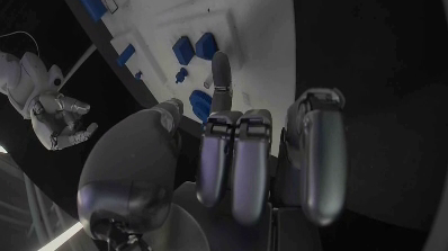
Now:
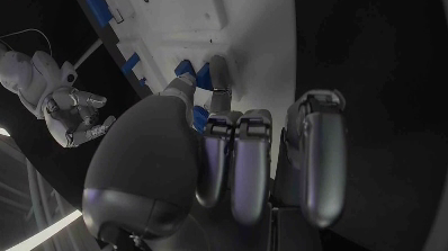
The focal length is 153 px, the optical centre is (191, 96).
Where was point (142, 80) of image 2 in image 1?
[137, 75]
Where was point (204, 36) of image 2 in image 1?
[201, 6]
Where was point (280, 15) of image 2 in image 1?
out of view
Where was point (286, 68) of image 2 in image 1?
[285, 22]
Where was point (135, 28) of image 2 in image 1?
[129, 18]
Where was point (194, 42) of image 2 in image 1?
[191, 16]
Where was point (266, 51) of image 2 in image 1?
[264, 8]
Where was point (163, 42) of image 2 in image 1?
[159, 24]
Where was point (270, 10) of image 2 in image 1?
out of view
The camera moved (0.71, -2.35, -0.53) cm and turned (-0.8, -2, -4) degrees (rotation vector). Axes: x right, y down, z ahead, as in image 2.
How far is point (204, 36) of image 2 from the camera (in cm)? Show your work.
Match in image 1: (201, 6)
Lens distortion: too large to triangulate
Depth by eye ≈ 14.0 cm
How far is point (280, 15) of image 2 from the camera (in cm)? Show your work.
Match in image 1: out of view, so can't triangulate
Depth by eye ≈ 7.9 cm
